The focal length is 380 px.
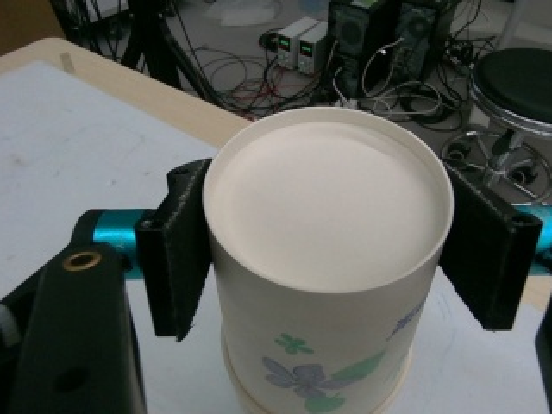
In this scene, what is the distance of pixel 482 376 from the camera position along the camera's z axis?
0.786ft

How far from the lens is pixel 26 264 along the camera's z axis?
0.306 m

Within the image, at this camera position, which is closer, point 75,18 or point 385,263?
point 385,263

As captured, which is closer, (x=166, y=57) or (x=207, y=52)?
(x=166, y=57)

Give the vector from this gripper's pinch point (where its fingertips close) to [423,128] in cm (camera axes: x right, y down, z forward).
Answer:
(56.8, -31.6, 133.9)

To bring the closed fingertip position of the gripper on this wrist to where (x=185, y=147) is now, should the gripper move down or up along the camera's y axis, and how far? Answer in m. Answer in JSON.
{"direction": "up", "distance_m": 0.068}

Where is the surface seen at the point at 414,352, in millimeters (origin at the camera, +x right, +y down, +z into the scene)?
(95, 100, 252)

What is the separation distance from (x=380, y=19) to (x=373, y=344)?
150.1 centimetres

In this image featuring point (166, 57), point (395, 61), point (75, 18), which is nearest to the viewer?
point (166, 57)

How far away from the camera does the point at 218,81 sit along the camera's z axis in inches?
66.47

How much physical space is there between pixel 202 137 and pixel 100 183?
120mm

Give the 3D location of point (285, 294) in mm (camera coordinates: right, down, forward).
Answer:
(2, 18, 76)

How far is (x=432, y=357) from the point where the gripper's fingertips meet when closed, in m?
0.191

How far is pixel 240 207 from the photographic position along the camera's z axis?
0.292ft

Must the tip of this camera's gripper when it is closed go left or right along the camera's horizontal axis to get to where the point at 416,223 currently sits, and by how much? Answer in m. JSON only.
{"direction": "right", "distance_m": 0.018}

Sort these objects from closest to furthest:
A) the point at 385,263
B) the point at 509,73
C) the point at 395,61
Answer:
the point at 385,263 < the point at 509,73 < the point at 395,61

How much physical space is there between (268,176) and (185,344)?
20.5cm

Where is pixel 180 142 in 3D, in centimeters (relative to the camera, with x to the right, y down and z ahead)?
(-10.0, -6.8, 39.9)

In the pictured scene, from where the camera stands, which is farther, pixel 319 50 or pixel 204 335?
pixel 319 50

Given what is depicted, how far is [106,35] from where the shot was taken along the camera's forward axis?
189.0 cm

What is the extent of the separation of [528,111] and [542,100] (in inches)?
1.88

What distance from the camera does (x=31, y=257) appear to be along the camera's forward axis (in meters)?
0.311

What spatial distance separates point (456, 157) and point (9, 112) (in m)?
1.253

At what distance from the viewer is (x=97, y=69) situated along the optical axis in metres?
0.532

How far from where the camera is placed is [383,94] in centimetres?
155.3

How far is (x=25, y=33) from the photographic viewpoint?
1.590m

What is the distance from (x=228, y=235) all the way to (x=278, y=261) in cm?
1.3
